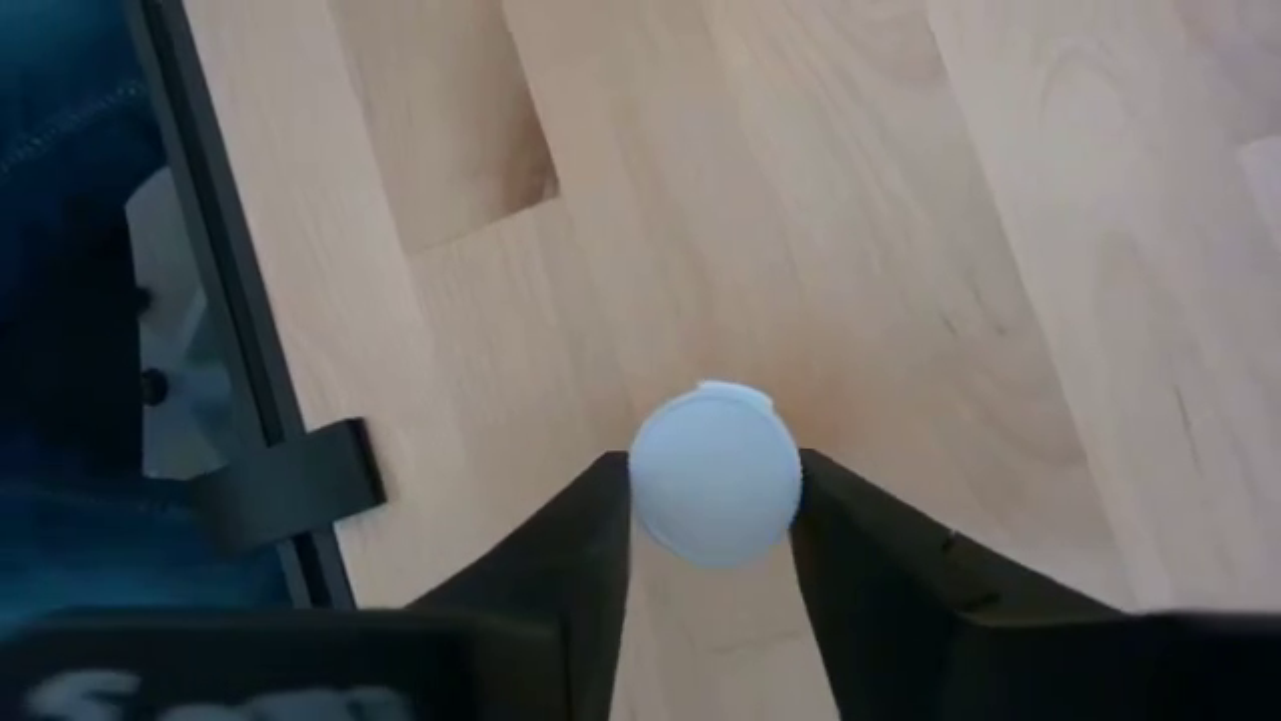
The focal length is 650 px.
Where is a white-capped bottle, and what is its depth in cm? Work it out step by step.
Pixel: (715, 471)
Endpoints: (715, 381), (715, 565)
Apparent span = 565 - 381 = 184 px
Physical span ≈ 2.8 cm
Depth = focal length · physical span / apparent span = 650 · 2.8 / 184 = 9.9 cm
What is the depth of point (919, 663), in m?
0.064
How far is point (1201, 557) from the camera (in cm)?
13.5
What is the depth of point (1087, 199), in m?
0.140
